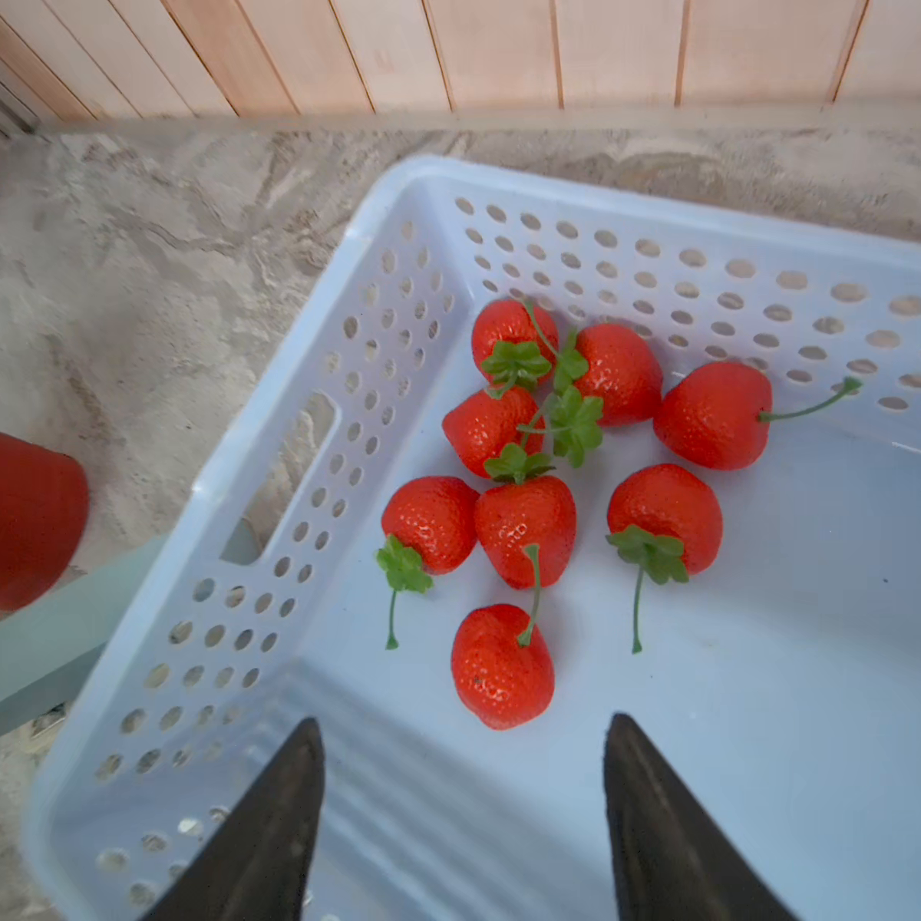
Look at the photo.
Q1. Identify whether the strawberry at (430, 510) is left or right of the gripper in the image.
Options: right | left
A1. left

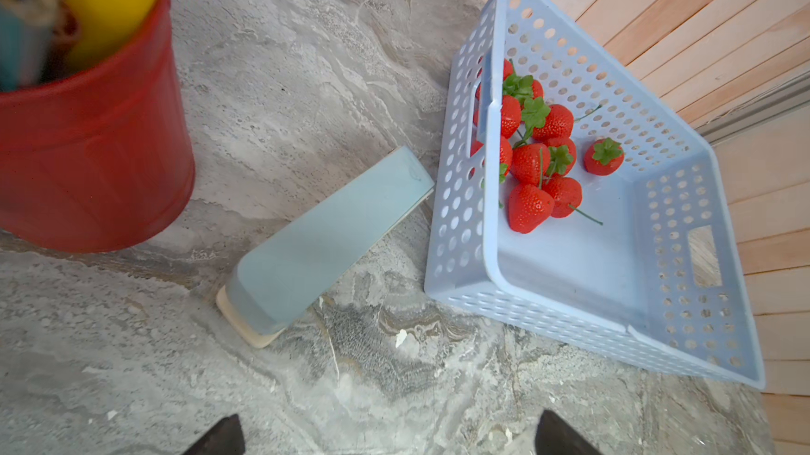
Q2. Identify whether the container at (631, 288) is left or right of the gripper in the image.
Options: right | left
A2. right

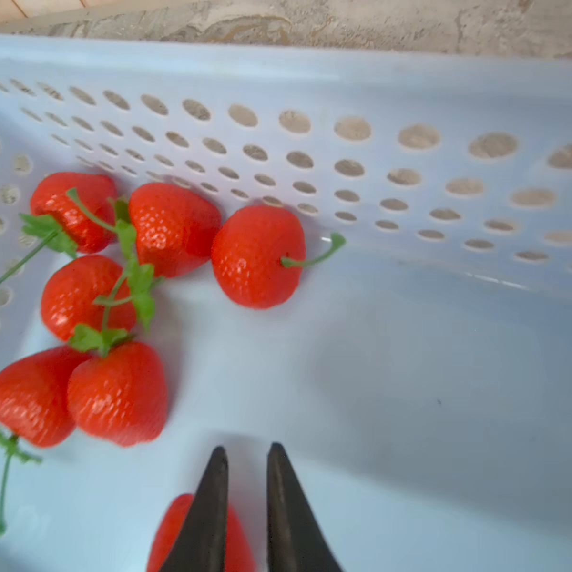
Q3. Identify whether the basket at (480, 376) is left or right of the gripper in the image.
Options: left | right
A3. right

